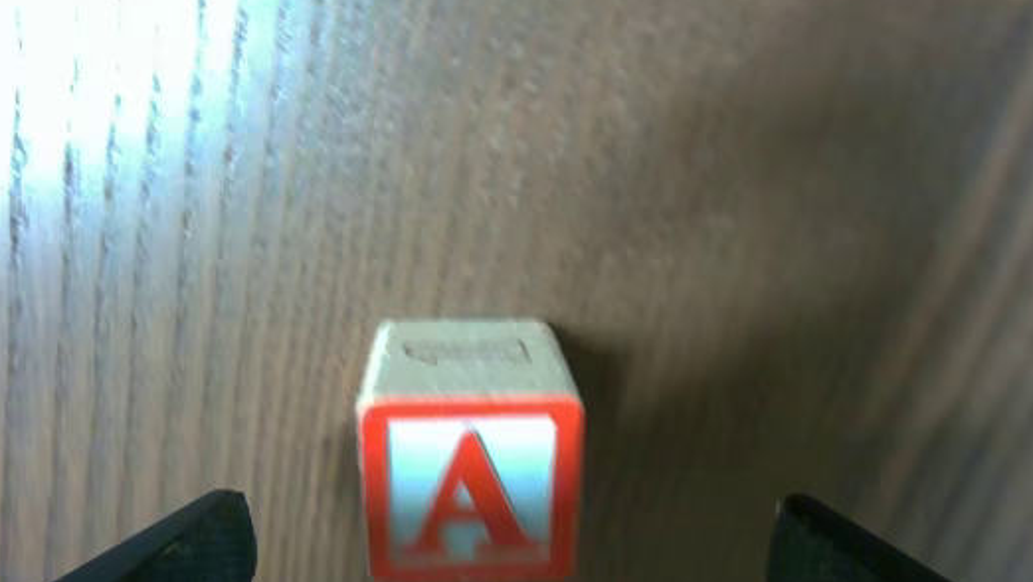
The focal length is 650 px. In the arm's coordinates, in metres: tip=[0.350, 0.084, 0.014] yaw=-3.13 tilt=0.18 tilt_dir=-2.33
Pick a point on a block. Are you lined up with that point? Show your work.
Block: at (468, 406)
Spot straight below the gripper: (499, 527)
Gap right in the image ≈ -0.005 m
Gap up in the image ≈ 0.021 m
Image right, in the arm's axes = (cos(yaw), sin(yaw)) = (cos(-3.13), sin(-3.13)) = (-1.000, -0.012)
Image up, in the arm's axes = (-sin(yaw), cos(yaw)) = (0.012, -1.000)
Move = gap right × image right + gap up × image up = -0.005 × (-1.000, -0.012) + 0.021 × (0.012, -1.000) = (0.005, -0.021) m
Goal = tip + move = (0.350, 0.084) + (0.005, -0.021) = (0.355, 0.063) m
Distance to move = √(0.005² + (-0.021)²) = 0.022 m
Lined up (within 0.02 m)? 0.022 ≥ 0.02, so no
